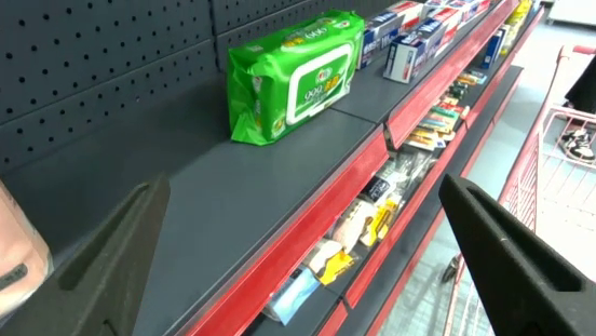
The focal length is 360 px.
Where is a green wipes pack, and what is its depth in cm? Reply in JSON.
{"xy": [292, 69], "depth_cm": 38.3}
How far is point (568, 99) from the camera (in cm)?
190.4
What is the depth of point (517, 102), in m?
2.119
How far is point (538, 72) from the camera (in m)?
2.361
